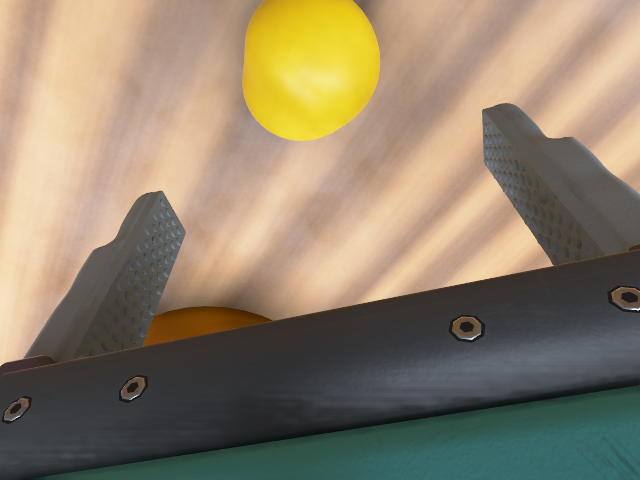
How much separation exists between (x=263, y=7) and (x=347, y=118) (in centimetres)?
4.2

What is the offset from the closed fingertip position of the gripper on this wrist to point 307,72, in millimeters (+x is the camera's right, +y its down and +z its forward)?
(-4, -27, -25)

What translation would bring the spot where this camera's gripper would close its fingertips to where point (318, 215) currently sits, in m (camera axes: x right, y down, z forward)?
(-0.001, 0.010, 0.062)

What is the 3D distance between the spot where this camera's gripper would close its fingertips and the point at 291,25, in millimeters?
48

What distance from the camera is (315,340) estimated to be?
0.064m

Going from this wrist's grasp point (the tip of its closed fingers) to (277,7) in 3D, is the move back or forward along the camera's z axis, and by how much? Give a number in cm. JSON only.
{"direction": "back", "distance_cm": 2.2}

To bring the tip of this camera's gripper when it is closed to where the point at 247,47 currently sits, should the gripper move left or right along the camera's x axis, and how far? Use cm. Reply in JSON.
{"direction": "left", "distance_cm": 2.3}

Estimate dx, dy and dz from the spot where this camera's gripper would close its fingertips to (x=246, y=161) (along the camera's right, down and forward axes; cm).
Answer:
(-3.3, -1.3, 4.3)

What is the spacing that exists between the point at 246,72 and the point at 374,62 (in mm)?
43

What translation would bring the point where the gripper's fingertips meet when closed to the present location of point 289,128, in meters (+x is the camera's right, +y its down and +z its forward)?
(-0.011, -0.016, -0.003)

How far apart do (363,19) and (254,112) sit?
47mm

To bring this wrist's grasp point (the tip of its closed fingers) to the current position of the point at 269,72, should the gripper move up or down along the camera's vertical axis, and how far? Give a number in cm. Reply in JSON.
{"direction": "up", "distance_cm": 2.8}

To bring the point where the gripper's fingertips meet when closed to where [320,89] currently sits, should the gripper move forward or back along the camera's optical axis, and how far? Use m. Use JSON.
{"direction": "back", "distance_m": 0.022}

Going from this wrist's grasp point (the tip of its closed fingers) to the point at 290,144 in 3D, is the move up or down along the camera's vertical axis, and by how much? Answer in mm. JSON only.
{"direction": "up", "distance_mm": 20}

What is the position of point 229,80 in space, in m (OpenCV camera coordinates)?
(-0.036, -0.064, 0.172)

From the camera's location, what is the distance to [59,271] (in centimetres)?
23.1

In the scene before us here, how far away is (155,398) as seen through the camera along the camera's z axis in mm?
64

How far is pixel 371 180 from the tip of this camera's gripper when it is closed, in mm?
56

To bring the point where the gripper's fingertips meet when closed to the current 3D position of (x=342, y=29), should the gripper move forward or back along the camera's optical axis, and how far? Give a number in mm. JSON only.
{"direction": "back", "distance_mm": 21}

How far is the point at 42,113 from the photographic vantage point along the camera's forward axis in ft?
0.587
